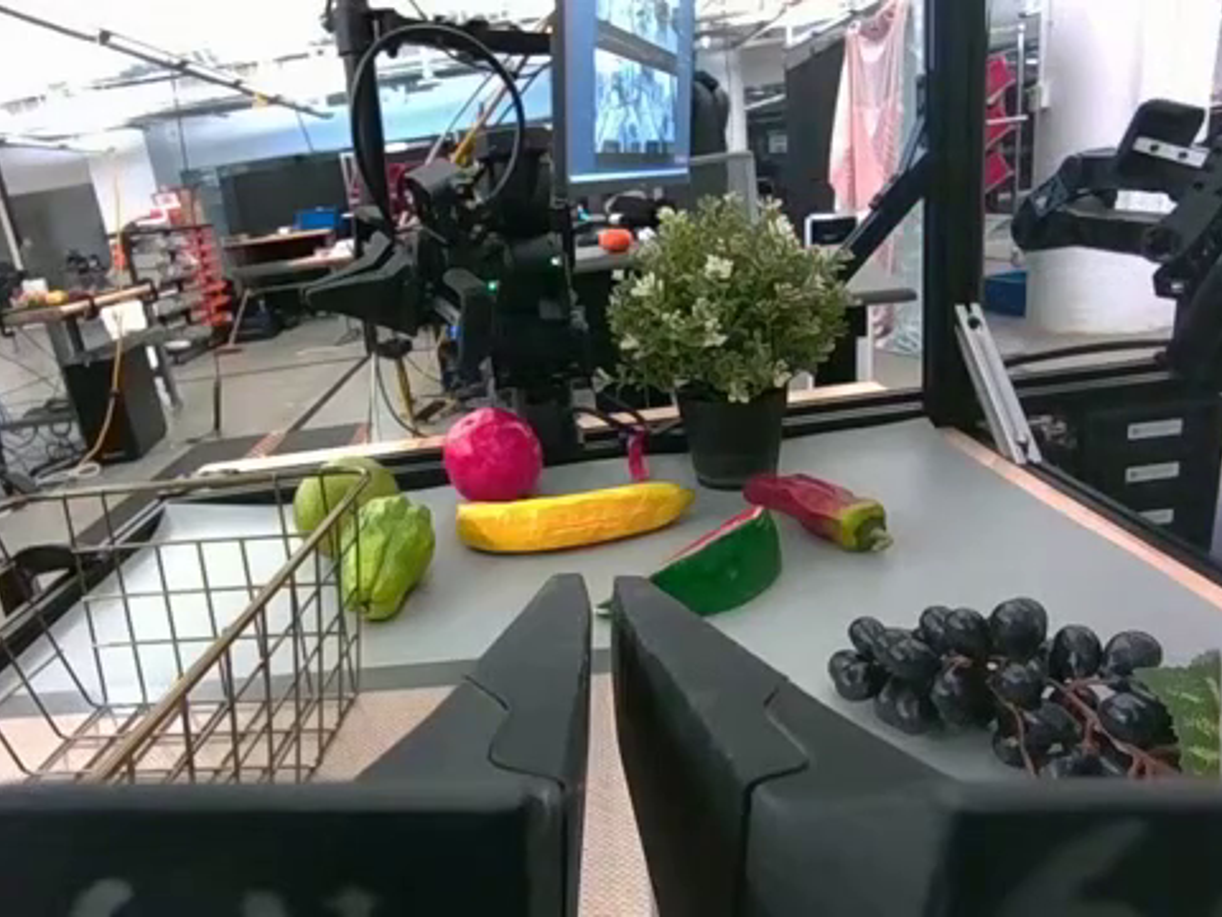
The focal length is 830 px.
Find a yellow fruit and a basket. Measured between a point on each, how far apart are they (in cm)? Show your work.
Yellow fruit: at (548, 523), depth ≈ 47.2 cm
Basket: at (100, 650), depth ≈ 45.3 cm
Difference across the image ≈ 25.8 cm
Depth difference = 47.2 − 45.3 = 1.9 cm
Distance = √(difference across the image² + depth difference²) = √(25.8² + 1.9²) = 25.9 cm
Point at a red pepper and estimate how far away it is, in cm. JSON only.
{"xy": [841, 518], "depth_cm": 42.5}
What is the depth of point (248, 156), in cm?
399.9
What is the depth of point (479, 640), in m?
0.40
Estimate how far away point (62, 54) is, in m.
3.71
